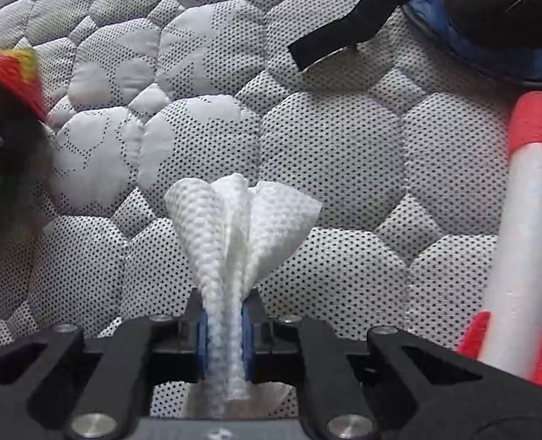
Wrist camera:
1. Let me know the depth of pixel [99, 425]. I need it in inches.
2.1 in or so.
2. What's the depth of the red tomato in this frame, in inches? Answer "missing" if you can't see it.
missing
3. If you measured straight from pixel [156, 294] to pixel [54, 178] with a ruler, what would you get, in inches?
roughly 4.2 in
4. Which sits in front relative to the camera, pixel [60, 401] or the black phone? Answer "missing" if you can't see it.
missing
5. From the camera, how far is the bunched white textured cloth, in inches? Answer "missing" if you can't see it.
It's roughly 5.6 in from the lens.
